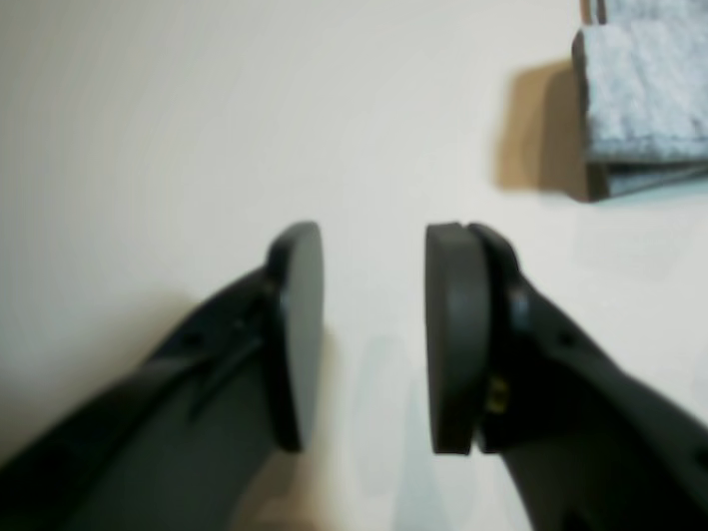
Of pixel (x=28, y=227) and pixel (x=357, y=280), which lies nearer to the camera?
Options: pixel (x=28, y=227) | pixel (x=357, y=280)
pixel (x=357, y=280)
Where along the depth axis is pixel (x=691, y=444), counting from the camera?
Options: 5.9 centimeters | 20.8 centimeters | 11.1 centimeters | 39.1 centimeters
5.9 centimeters
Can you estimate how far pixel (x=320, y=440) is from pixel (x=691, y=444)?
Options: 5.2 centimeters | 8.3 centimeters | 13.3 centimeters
13.3 centimeters
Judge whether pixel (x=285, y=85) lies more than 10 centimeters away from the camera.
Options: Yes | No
Yes
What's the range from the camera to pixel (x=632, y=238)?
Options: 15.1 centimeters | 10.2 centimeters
15.1 centimeters
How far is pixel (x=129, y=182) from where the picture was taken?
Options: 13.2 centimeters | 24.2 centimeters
24.2 centimeters
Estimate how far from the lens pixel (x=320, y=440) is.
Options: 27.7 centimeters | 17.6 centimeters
17.6 centimeters
